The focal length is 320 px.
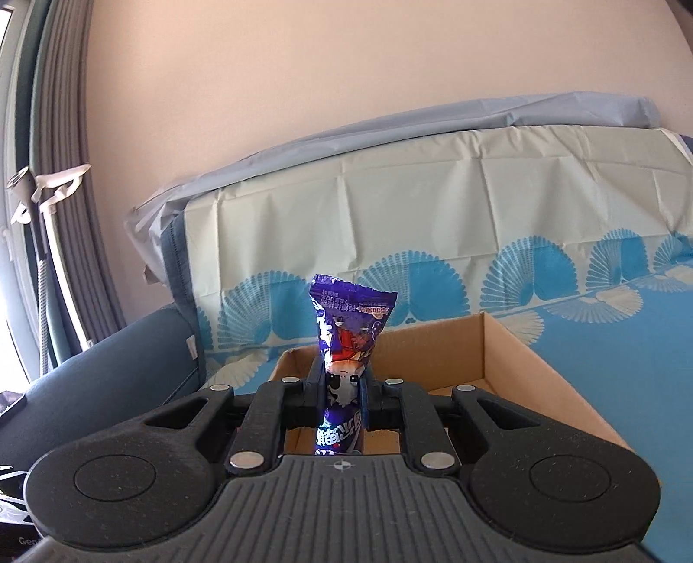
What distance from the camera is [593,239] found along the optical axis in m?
0.620

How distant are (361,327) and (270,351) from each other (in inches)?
23.30

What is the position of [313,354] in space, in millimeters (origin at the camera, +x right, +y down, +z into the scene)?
(-38, 84, 420)

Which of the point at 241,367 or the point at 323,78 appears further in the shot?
the point at 323,78

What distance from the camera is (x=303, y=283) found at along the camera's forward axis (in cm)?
70.1

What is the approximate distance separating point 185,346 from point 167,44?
1.014 metres

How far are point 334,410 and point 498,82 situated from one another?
1.002m

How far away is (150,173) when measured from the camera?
0.858 metres

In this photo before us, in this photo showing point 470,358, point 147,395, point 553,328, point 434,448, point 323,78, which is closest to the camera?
point 434,448

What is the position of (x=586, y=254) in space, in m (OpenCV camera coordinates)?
(0.598, -0.088, 0.626)

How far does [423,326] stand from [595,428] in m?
0.265

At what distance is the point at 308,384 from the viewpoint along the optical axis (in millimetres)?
102

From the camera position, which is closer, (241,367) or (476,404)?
(476,404)

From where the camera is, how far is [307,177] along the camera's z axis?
692 mm

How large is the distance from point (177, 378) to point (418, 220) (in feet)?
1.992

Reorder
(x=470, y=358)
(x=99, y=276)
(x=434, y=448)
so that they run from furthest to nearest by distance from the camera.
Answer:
(x=99, y=276)
(x=470, y=358)
(x=434, y=448)

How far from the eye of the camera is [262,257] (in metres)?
0.700

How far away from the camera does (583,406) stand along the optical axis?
0.187 meters

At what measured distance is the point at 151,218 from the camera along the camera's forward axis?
0.763 meters

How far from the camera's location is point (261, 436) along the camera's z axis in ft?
0.216

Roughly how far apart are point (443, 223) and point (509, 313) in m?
0.248

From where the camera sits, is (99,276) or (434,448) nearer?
(434,448)

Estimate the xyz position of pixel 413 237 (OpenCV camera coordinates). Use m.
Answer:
(0.151, -0.113, 0.670)
